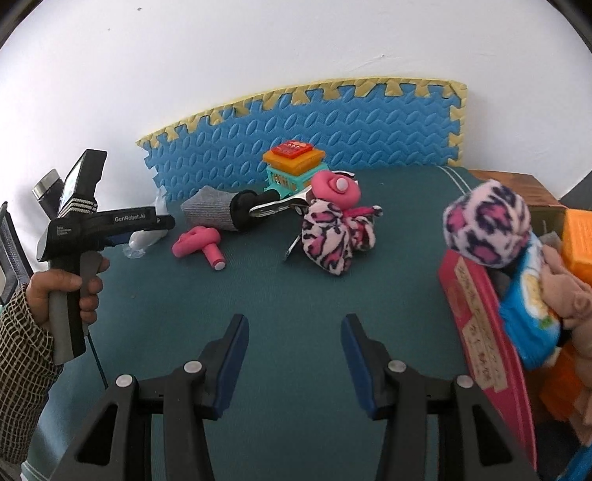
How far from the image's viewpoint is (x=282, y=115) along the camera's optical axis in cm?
33.4

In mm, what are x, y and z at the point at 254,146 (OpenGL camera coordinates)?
(-67, 154, -371)

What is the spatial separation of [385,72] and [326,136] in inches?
5.96

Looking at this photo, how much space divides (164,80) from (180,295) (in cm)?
37.2

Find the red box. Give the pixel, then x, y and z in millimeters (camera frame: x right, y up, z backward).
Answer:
(480, 324), at (112, -48, -108)

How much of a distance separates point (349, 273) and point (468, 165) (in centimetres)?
37.9

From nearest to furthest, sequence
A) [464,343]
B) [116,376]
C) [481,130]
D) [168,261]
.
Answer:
1. [464,343]
2. [116,376]
3. [168,261]
4. [481,130]

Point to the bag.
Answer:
(142, 242)

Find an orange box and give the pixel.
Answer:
(590,246)

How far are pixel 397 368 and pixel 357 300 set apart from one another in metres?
0.113

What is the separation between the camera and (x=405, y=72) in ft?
0.934

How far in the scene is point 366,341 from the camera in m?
0.088

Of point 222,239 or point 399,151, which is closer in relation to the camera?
point 222,239

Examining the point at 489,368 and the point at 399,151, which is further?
the point at 399,151

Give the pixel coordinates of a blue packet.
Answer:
(531, 313)

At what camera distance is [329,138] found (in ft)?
1.149

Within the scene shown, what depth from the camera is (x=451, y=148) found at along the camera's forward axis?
1.056 feet

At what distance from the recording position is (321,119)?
1.087 feet

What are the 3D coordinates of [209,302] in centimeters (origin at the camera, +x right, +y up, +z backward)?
(-8.1, -5.7, -21.1)

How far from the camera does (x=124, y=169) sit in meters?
0.430

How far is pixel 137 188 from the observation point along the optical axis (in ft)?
1.511

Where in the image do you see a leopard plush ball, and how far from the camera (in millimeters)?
(488, 226), 87 millimeters
